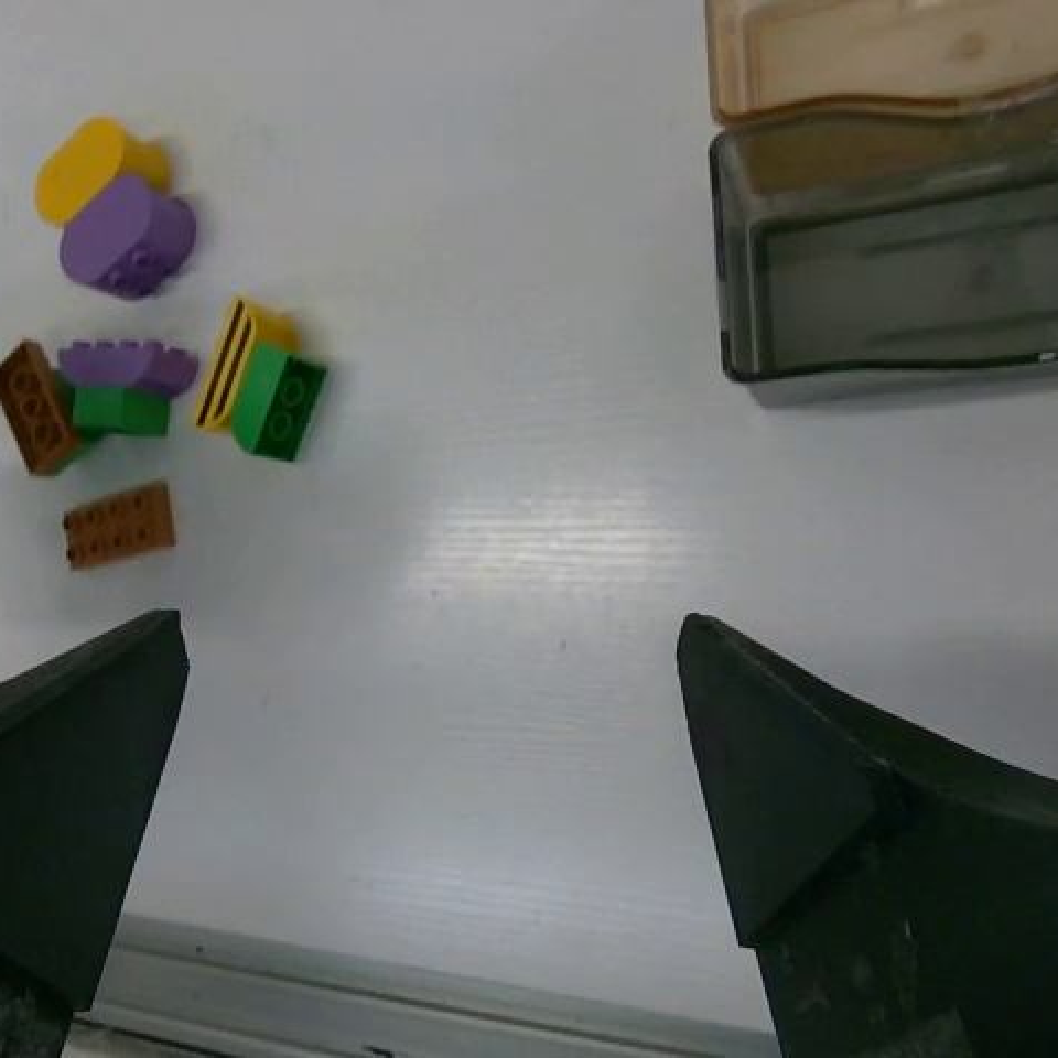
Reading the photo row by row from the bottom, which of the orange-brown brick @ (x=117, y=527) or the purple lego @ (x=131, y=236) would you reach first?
the orange-brown brick
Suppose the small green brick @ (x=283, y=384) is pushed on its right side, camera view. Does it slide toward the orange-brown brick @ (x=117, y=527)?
yes
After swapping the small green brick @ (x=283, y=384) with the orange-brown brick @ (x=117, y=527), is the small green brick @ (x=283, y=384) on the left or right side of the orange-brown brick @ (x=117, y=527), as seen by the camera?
left
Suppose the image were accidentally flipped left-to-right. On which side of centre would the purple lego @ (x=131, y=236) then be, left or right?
right
